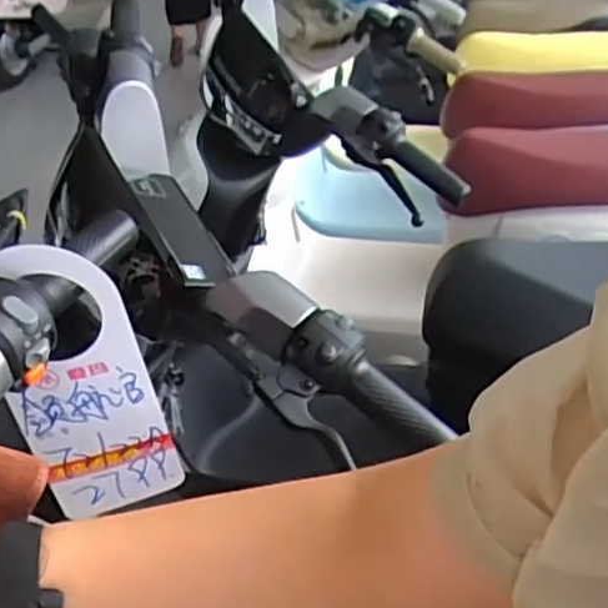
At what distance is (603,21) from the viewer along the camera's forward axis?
98.84 inches

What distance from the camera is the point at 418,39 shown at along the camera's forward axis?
142.2cm

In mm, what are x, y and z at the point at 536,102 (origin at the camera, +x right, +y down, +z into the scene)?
(590, -510, 1896)

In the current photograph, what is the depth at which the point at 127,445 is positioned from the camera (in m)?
0.551

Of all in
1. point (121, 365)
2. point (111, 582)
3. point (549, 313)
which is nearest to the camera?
point (111, 582)

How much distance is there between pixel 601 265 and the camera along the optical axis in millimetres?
1155

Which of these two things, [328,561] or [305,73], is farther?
[305,73]

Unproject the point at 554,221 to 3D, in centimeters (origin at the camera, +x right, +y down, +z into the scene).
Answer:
(53.4, -17.5, 157.9)

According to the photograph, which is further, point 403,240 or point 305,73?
point 403,240

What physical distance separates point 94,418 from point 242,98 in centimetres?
70.6

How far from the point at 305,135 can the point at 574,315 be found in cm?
50.3

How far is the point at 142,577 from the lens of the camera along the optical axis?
331 millimetres

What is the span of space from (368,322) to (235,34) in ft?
2.844

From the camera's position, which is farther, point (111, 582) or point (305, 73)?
point (305, 73)

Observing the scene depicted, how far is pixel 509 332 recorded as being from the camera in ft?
3.885

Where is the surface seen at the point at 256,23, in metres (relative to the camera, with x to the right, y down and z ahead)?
(-0.069, -0.403, 1.061)

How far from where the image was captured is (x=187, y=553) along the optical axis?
0.337m

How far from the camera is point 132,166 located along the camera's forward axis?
0.738 meters

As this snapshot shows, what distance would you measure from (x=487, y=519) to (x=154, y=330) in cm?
47.2

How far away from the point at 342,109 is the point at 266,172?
15.0 centimetres

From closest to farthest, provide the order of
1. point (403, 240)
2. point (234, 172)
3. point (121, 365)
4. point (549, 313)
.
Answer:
point (121, 365) → point (234, 172) → point (549, 313) → point (403, 240)

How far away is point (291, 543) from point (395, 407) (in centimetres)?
23.4

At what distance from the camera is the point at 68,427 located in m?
0.526
